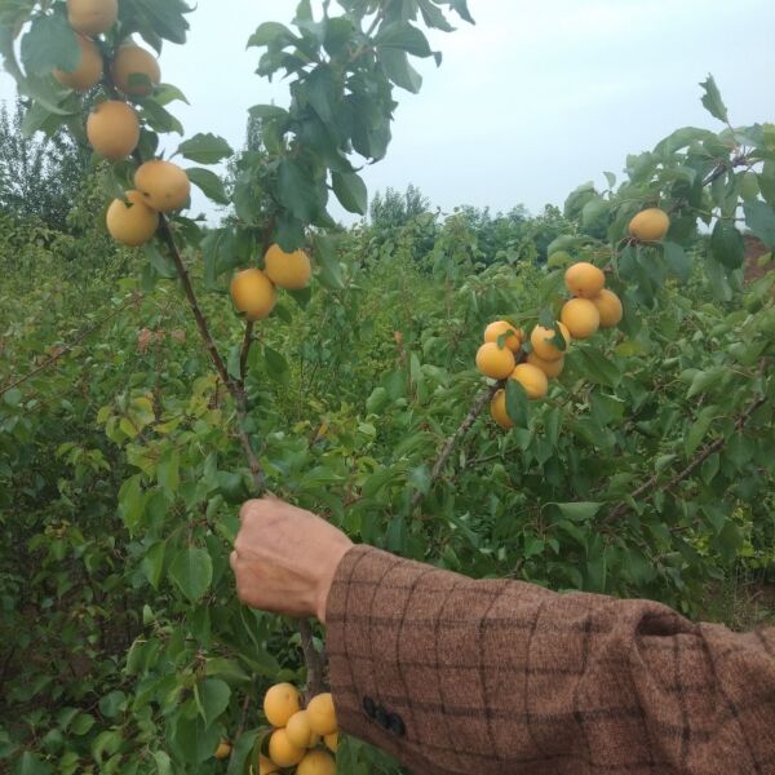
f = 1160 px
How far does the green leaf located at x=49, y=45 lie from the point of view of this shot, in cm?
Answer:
~84cm
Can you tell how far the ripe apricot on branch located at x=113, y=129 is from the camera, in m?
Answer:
~0.92m
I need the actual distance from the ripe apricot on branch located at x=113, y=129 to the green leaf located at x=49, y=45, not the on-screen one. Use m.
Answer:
~0.09m
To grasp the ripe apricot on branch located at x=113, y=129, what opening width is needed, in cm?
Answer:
~4cm
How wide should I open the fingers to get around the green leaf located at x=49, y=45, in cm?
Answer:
~5cm
